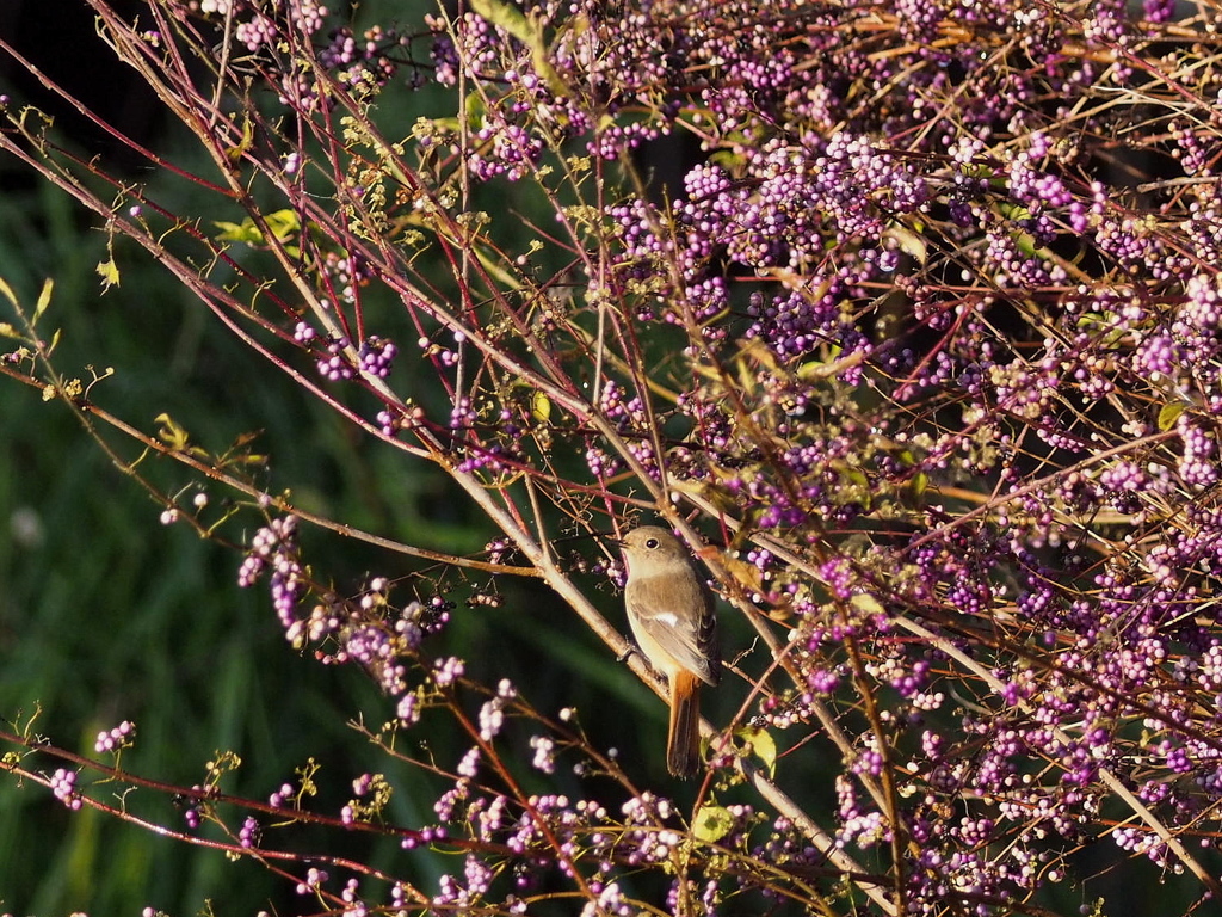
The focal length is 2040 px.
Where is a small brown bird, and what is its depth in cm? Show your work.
Location: (673, 631)
Edges: (654, 525), (696, 770)
Size in pixels = √((696 − 654)² + (770 − 525)²) = 249 px
Real size ≈ 13.5 cm
Distance from the camera = focal length × real size / size in pixels = 2040 × 13.5 / 249 = 110.6 cm
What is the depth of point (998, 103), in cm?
95.5
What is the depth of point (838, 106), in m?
0.964
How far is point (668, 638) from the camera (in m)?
1.099
